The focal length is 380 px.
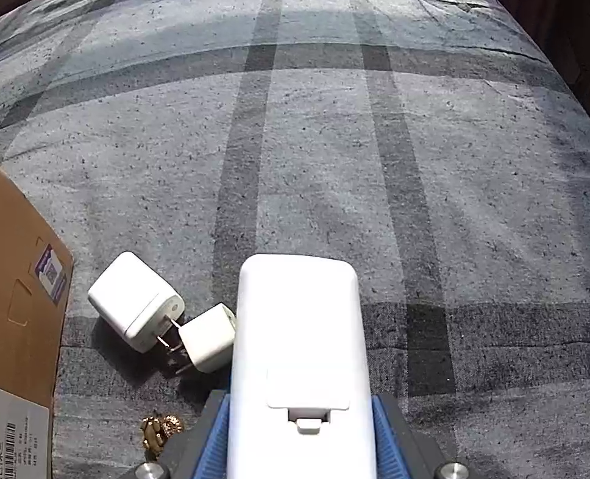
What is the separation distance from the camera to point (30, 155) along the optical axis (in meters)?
0.317

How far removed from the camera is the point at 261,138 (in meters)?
0.294

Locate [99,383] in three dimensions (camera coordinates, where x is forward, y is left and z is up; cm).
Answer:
(19.8, 12.3, -8.4)

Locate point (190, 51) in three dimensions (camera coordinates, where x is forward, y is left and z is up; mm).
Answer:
(380, 117, 219)

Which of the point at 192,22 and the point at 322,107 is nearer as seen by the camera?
the point at 322,107

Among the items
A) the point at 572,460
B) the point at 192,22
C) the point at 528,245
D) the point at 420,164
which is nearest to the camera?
the point at 572,460

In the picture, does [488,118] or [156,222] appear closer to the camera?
[156,222]

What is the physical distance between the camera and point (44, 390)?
0.599 ft

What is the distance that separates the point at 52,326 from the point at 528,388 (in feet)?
0.996

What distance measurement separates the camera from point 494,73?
34.2cm

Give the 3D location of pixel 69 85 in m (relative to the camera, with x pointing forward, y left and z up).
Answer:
(0.377, 0.275, 0.204)

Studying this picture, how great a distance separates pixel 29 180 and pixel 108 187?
106 millimetres

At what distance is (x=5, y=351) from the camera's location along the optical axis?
5.97 inches

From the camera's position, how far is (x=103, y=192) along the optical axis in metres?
0.276

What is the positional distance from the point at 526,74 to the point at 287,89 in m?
0.272

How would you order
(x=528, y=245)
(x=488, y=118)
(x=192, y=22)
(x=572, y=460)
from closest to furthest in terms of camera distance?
(x=572, y=460), (x=528, y=245), (x=488, y=118), (x=192, y=22)

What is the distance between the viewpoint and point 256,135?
11.67 inches

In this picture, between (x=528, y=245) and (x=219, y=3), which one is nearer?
(x=528, y=245)

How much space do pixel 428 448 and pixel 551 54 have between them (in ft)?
4.430

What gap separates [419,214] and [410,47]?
0.241 metres

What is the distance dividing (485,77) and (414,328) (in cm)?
29.6

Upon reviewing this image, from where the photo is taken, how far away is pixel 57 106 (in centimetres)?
35.6

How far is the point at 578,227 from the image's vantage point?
235 millimetres
